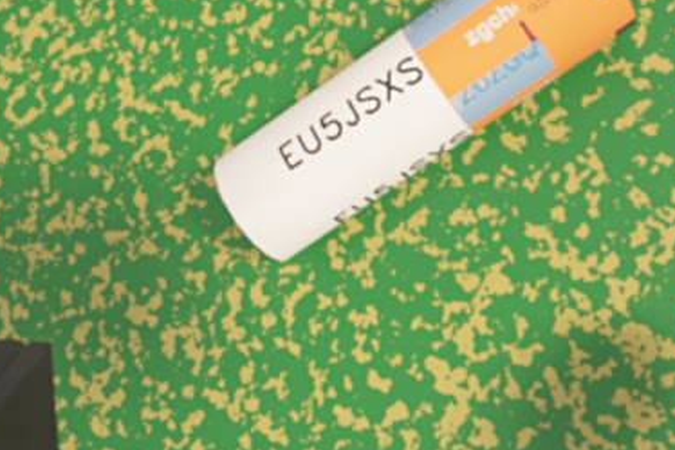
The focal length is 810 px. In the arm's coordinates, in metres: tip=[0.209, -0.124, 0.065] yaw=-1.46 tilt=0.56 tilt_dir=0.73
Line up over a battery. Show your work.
Battery: at (425, 89)
Where the gripper would land: (525, 373)
Error right in the image ≈ -0.010 m
Error up in the image ≈ 0.042 m
Image right, in the arm's axes = (cos(yaw), sin(yaw)) = (cos(-1.46), sin(-1.46)) = (0.111, -0.994)
Image up, in the arm's axes = (-sin(yaw), cos(yaw)) = (0.994, 0.111)
Move = error right × image right + error up × image up = -0.010 × (0.111, -0.994) + 0.042 × (0.994, 0.111) = (0.041, 0.015) m
Target = tip + move = (0.209, -0.124) + (0.041, 0.015) = (0.250, -0.109) m
Distance to move = √(0.041² + 0.015²) = 0.044 m
Already lined up (within 0.02 m)? 0.044 ≥ 0.02, so no
